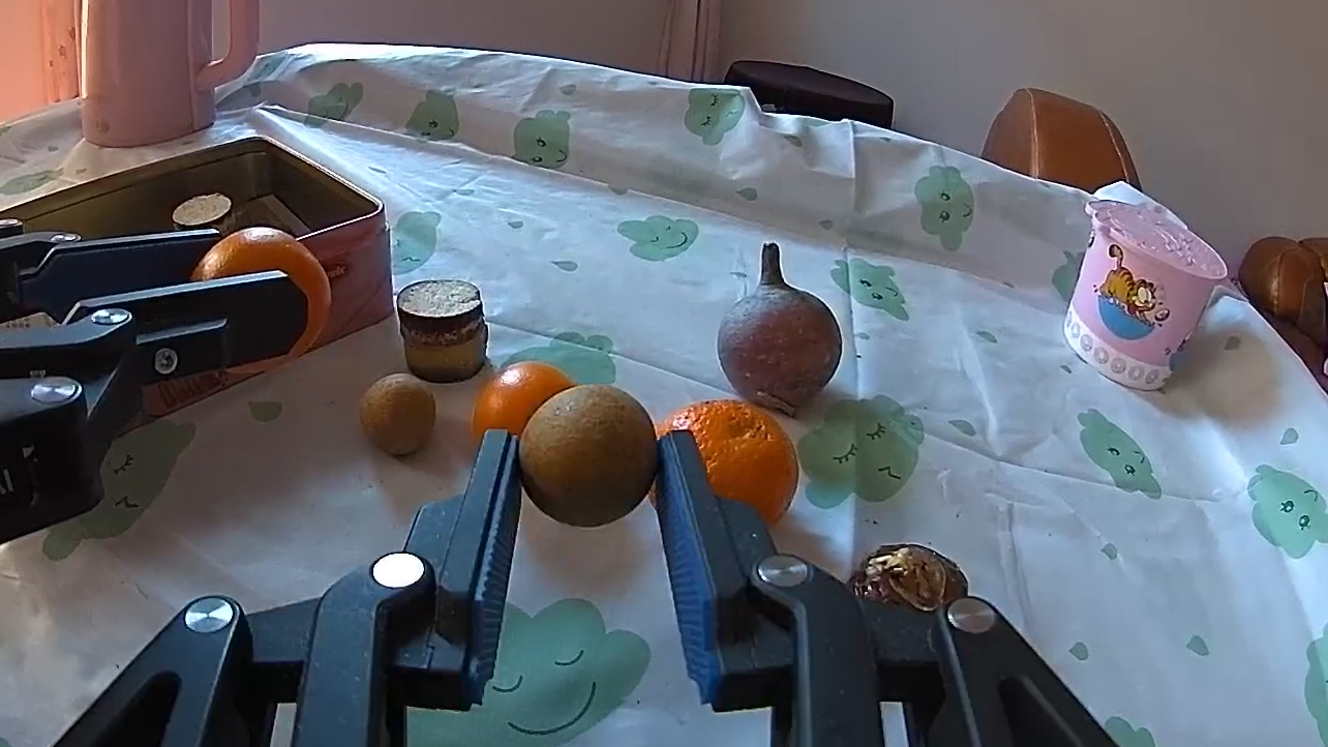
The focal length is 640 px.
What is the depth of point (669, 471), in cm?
10.6
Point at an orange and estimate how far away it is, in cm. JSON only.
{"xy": [744, 447], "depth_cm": 16.9}
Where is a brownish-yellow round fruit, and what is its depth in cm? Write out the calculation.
Location: (589, 442)
Opposite edges: (584, 386), (592, 526)
Span in the image = sqrt((592 - 584)^2 + (526 - 386)^2) = 140 px
Actual span ≈ 2.6 cm
Depth = focal length * actual span / span in the image = 640 * 2.6 / 140 = 11.9 cm
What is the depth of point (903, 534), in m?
0.180
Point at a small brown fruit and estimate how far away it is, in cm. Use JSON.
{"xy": [779, 339], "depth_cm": 22.0}
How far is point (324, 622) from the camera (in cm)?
6.6
